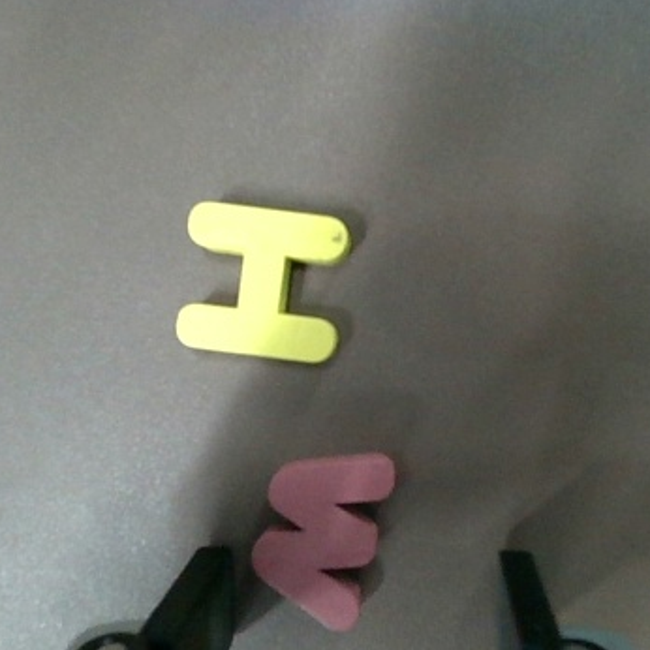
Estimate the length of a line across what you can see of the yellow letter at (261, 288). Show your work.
Physical size ≈ 2.9 cm
Edge pixels: (254, 354), (271, 209)
Size in the image = sqrt((271 - 254)^2 + (354 - 209)^2) = 146 px
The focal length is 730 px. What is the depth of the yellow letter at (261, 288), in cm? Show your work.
Distance from the camera = focal length * physical size / size in the image = 730 * 2.9 / 146 = 14.5 cm
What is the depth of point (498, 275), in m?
0.151
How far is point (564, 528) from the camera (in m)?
0.152
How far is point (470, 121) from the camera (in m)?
0.150
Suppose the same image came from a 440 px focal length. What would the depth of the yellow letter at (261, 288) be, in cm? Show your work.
Distance from the camera = focal length * physical size / size in the image = 440 * 2.9 / 146 = 8.7 cm
